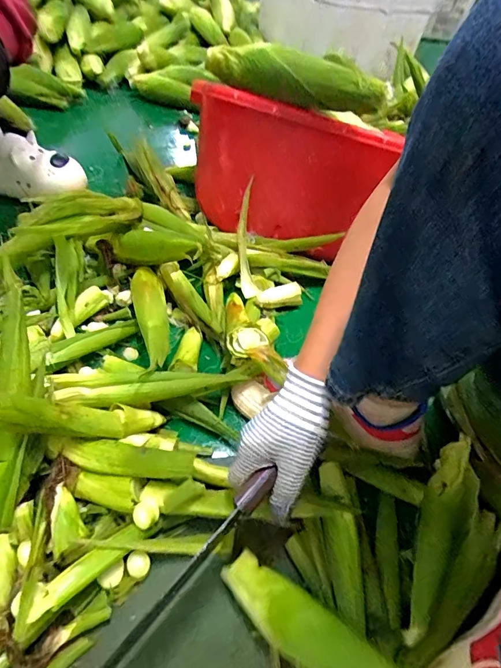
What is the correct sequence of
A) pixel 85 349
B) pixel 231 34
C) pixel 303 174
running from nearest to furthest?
pixel 85 349
pixel 303 174
pixel 231 34

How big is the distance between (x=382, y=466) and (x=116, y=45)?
1.54 metres

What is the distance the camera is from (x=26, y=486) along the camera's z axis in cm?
39.8

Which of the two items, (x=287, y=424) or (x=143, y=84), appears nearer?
(x=287, y=424)

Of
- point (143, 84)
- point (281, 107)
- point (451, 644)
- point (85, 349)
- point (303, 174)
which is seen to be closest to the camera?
point (451, 644)

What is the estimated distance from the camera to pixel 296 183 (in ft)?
2.21

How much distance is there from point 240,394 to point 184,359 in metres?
0.09

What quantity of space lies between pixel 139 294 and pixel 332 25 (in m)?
1.33

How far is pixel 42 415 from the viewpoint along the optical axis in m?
0.38

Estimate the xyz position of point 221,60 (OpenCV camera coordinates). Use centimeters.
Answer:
(-4.5, -43.4, 61.8)

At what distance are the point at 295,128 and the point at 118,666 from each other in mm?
706

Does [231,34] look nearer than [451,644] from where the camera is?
No

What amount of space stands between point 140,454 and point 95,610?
0.444 ft

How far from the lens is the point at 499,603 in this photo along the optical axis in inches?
15.26

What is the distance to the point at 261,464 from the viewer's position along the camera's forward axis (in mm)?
350

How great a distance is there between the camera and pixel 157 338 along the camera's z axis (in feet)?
1.64

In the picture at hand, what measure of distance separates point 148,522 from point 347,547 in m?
0.20

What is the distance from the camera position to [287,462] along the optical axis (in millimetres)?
343

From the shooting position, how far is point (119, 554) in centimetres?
36.1

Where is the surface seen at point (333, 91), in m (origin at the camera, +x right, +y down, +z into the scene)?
(0.117, -0.342, 0.550)

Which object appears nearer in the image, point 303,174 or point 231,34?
point 303,174

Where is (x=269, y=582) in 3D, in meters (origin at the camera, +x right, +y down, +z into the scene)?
(0.018, 0.229, 0.359)

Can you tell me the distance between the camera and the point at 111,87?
1248 millimetres
